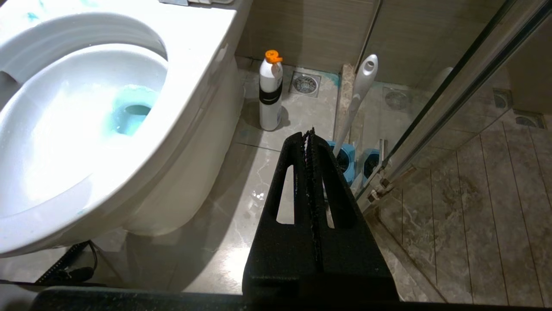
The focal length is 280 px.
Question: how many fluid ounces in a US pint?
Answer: A US pint is 16 US fluid ounces.

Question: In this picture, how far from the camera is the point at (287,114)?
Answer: 0.903 m

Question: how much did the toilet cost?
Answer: can't tell from the photo

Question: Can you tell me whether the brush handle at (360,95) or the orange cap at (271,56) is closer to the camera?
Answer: The brush handle

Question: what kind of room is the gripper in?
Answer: a tiled bathroom

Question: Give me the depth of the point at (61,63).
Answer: 0.526 m

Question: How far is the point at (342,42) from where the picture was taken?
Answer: 0.876 m

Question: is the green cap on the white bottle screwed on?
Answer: the bottle's cap is orange, not green

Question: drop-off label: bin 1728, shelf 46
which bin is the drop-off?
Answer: bin 1728

